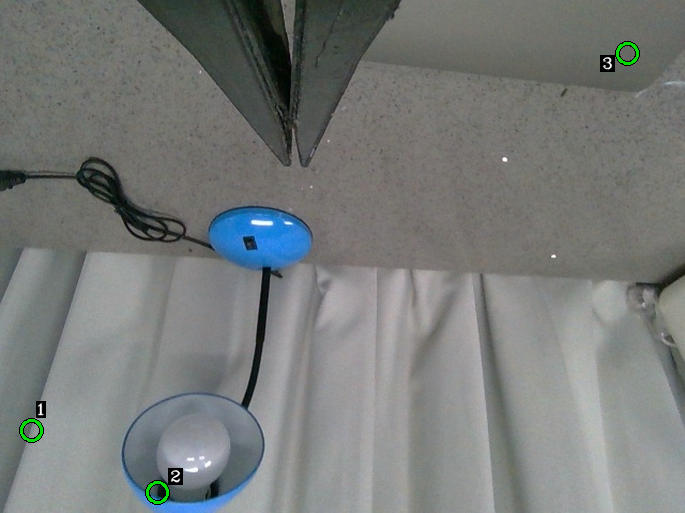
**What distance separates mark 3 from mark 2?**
535mm

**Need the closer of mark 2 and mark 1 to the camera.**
Mark 2

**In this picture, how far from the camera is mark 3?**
348mm

